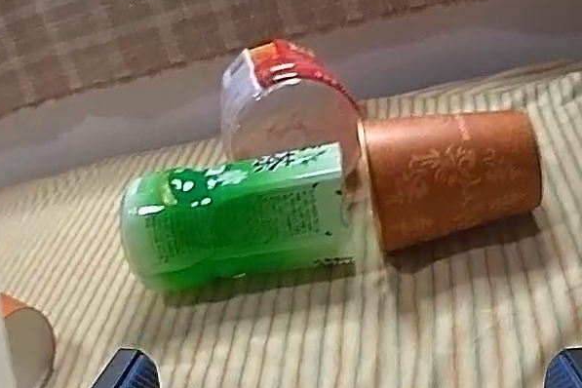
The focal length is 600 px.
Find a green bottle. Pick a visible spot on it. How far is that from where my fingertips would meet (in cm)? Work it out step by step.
Where the fingertips would meet: at (358, 361), depth: about 12.9 cm
Green bottle: at (193, 227), depth: about 28.1 cm
Forward = object depth - fingertip depth = 28.1 - 12.9 = 15.2 cm
Right of the fingertips: about -7.8 cm
Down from the fingertips: about -2.1 cm
Distance = sqrt(forward^2 + right^2 + down^2) = sqrt(15.2^2 + (-7.8)^2 + (-2.1)^2) = 17.2 cm
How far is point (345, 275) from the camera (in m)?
0.301
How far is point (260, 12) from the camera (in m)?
0.427
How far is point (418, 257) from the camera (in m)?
0.297
